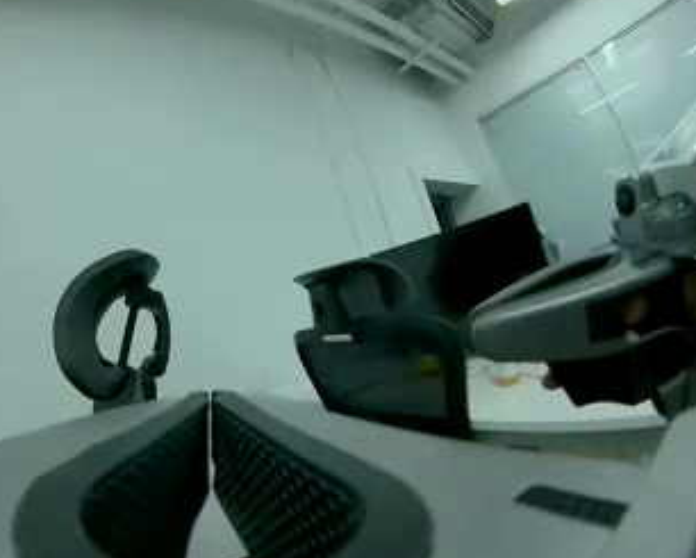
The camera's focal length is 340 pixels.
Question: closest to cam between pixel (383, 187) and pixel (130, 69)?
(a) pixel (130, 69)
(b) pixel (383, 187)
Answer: a

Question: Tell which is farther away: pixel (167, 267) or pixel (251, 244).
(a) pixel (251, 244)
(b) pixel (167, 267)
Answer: a

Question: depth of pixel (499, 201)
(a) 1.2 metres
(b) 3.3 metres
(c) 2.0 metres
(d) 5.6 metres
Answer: b

